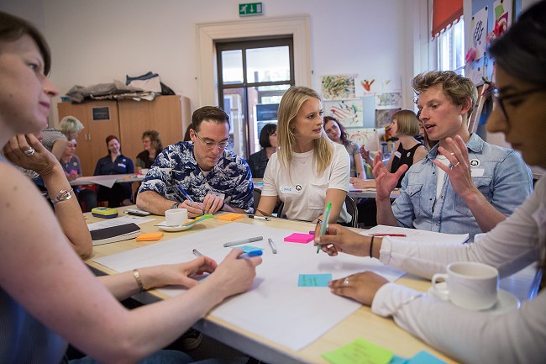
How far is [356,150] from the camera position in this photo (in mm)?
4824

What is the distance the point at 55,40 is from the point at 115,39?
1103mm

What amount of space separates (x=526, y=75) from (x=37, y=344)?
1.14 meters

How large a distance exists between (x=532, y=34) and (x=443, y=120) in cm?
114

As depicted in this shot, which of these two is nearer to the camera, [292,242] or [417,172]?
[292,242]

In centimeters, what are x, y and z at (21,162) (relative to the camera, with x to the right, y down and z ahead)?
(-89, -7, 134)

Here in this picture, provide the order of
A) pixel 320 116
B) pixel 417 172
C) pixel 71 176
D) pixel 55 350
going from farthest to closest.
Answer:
pixel 71 176 → pixel 320 116 → pixel 417 172 → pixel 55 350

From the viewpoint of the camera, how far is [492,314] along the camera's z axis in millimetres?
699

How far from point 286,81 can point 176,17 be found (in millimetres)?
2064

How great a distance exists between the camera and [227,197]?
7.99ft

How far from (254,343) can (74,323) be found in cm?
33

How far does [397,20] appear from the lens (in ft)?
18.5

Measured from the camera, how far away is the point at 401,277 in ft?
3.34

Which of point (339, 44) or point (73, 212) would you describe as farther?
point (339, 44)

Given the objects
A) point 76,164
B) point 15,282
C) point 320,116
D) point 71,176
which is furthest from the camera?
point 76,164

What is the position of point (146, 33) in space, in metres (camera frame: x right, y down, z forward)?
(-2.09, -2.46, 6.25)

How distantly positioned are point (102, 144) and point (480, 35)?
549 centimetres

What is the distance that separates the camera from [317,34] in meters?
5.90

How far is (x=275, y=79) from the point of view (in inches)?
244

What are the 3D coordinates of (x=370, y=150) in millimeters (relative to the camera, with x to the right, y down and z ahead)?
(1509, -479, 5836)

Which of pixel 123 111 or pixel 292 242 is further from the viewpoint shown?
pixel 123 111

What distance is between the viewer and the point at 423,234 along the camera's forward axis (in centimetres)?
139

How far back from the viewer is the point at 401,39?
5.65m
